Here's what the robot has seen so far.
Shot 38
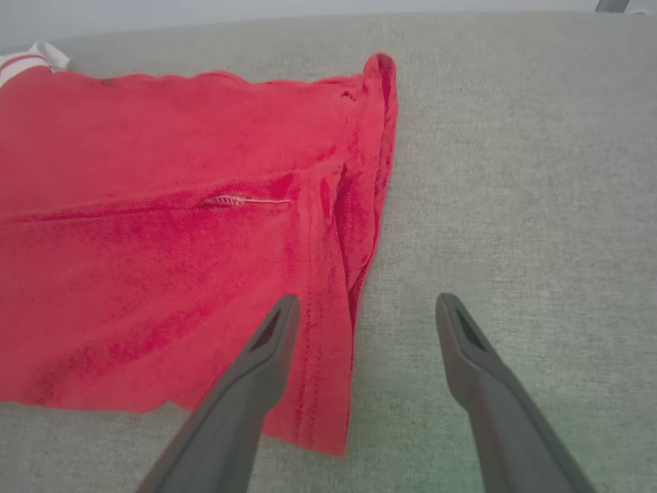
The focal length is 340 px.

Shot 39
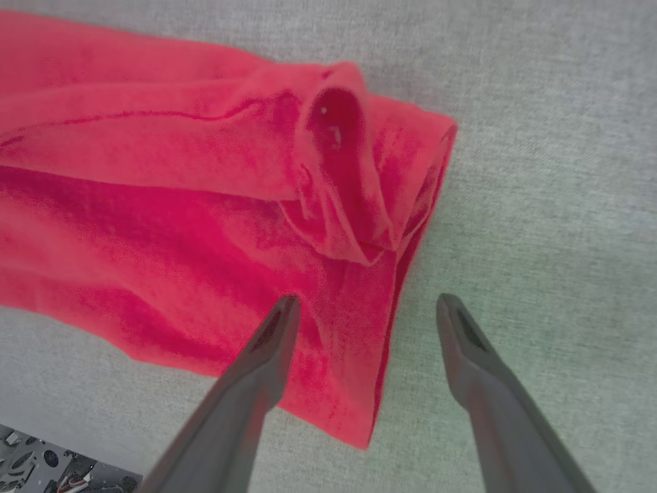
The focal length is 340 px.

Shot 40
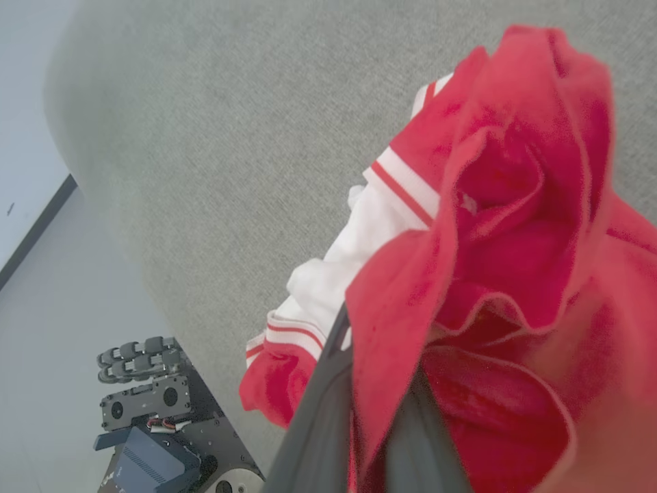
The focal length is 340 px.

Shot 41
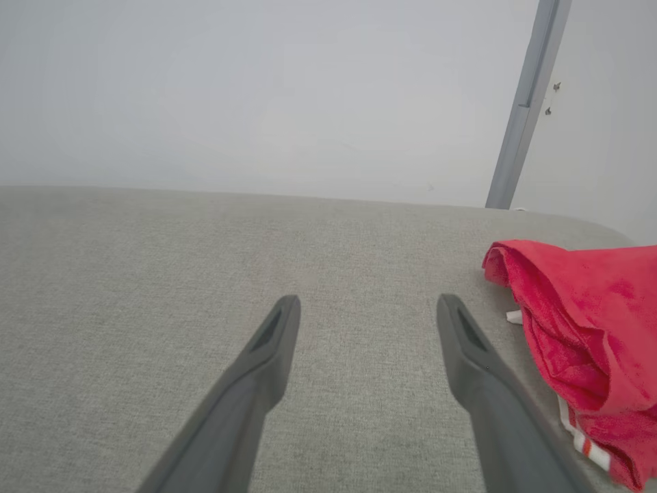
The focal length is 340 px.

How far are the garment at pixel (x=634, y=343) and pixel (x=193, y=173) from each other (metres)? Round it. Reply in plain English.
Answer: The garment at pixel (x=634, y=343) and pixel (x=193, y=173) are 0.65 m apart.
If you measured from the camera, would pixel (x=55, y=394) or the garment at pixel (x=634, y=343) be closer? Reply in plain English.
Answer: Weighing pixel (x=55, y=394) against the garment at pixel (x=634, y=343) for camera distance, the nearer is the garment at pixel (x=634, y=343).
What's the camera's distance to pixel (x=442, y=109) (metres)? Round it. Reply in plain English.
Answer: The camera sees pixel (x=442, y=109) at a depth of 0.53 m.
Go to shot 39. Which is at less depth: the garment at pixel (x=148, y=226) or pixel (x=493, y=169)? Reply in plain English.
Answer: Comparing the garment at pixel (x=148, y=226) with pixel (x=493, y=169), the nearer to the camera is pixel (x=493, y=169).
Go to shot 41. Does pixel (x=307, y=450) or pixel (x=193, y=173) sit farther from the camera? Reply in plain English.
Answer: Between pixel (x=307, y=450) and pixel (x=193, y=173), the greater distance from the camera belongs to pixel (x=193, y=173).
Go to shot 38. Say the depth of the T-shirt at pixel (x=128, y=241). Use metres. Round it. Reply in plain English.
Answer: Along the camera's viewing axis, the T-shirt at pixel (x=128, y=241) is 0.18 m out.
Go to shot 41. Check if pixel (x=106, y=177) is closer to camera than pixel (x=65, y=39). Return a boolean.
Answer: False
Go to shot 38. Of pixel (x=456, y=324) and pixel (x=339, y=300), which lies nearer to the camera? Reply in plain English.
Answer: Of pixel (x=456, y=324) and pixel (x=339, y=300), the lower depth value goes to pixel (x=456, y=324).
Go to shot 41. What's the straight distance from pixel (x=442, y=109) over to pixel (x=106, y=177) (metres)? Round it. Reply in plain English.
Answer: In the real scene, pixel (x=442, y=109) and pixel (x=106, y=177) are separated by 0.61 m, point to point.
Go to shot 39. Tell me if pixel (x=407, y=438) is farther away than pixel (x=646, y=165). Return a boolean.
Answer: True
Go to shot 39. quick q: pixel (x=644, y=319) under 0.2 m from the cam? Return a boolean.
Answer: True
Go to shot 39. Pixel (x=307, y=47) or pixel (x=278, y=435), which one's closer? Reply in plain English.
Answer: Of pixel (x=278, y=435) and pixel (x=307, y=47), the lower depth value goes to pixel (x=307, y=47).
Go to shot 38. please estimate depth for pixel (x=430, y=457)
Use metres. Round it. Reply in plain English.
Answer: The depth of pixel (x=430, y=457) is 0.13 m.
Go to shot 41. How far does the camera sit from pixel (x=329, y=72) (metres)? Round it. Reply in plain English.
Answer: The z-distance from the camera to pixel (x=329, y=72) is 0.52 m.
